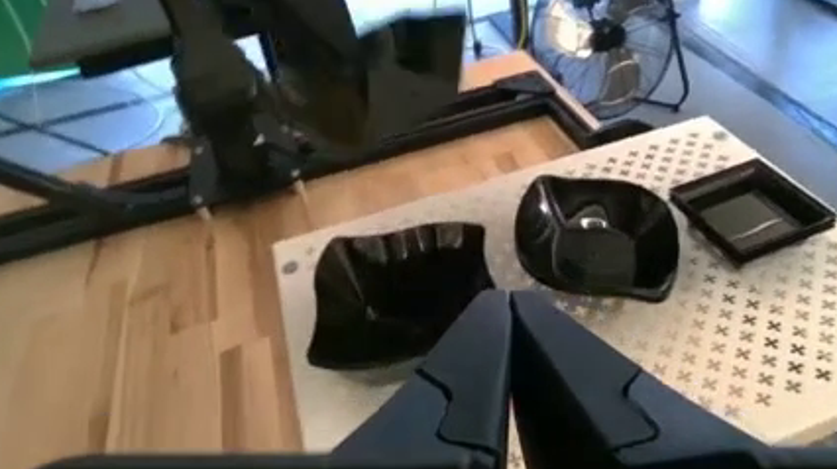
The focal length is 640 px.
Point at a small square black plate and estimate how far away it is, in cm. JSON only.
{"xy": [749, 210], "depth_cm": 36.4}
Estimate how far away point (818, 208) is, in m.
0.345
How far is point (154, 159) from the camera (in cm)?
80.8
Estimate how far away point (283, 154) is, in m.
0.732
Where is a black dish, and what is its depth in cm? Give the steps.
Pixel: (596, 230)
Edges: (514, 228), (679, 246)
Apparent span = √((679 − 514)² + (246 − 228)²) = 166 px
Actual span ≈ 8.7 cm
Distance = focal length × actual span / apparent span = 640 × 8.7 / 166 = 33.5 cm
